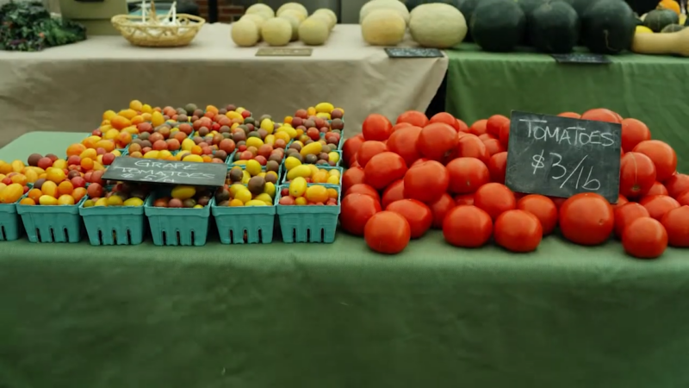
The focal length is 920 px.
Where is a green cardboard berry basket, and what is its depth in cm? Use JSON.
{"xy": [52, 222], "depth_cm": 152.6}
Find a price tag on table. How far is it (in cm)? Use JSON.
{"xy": [166, 172], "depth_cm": 154.1}
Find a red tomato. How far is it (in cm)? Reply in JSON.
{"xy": [586, 219], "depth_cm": 152.7}
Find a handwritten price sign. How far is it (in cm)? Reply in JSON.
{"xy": [562, 156], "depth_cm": 160.3}
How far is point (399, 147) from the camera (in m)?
1.690
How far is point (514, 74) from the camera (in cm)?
252.0
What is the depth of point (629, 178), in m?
1.601
